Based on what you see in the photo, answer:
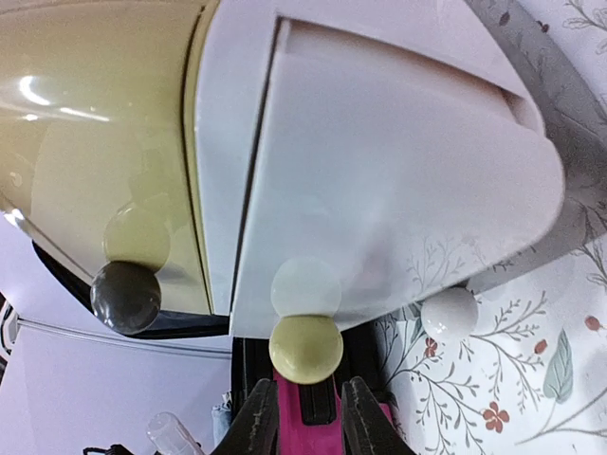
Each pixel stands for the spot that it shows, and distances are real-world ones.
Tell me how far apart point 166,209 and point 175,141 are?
0.026m

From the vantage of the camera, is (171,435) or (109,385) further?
(109,385)

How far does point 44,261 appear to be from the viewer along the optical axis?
0.475 m

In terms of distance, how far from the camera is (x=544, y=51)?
0.117 meters

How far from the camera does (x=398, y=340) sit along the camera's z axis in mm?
247

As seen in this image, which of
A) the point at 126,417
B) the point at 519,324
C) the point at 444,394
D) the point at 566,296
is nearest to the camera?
the point at 566,296

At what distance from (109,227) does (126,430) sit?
1016 millimetres

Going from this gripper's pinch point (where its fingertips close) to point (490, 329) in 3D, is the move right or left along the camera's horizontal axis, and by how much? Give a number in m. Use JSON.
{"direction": "right", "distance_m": 0.100}

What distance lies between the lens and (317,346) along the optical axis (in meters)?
0.113

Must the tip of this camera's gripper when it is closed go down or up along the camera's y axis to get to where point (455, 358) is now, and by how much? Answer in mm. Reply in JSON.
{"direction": "down", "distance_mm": 30}

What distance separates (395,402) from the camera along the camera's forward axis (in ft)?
0.765

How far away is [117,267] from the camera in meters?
0.103

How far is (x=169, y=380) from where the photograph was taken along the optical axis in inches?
35.18

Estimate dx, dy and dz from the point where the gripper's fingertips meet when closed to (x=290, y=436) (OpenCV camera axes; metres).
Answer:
(-0.012, 0.094, 0.099)

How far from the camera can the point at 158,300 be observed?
11.1cm

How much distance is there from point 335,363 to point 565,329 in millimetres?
103

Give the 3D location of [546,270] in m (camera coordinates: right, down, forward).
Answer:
(0.112, 0.021, 0.121)

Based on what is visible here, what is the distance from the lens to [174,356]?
0.959 meters

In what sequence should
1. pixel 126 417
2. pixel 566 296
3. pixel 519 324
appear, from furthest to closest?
1. pixel 126 417
2. pixel 519 324
3. pixel 566 296

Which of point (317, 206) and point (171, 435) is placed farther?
point (171, 435)

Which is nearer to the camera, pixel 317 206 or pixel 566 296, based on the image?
pixel 317 206

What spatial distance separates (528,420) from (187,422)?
984 mm

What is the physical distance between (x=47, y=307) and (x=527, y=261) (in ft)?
3.859

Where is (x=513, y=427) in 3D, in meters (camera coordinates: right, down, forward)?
(0.105, 0.101, 0.117)

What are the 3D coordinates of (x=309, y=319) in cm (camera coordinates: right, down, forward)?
(0.2, 3.6, 12.1)

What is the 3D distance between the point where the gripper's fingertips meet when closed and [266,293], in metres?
0.036

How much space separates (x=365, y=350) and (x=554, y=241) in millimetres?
193
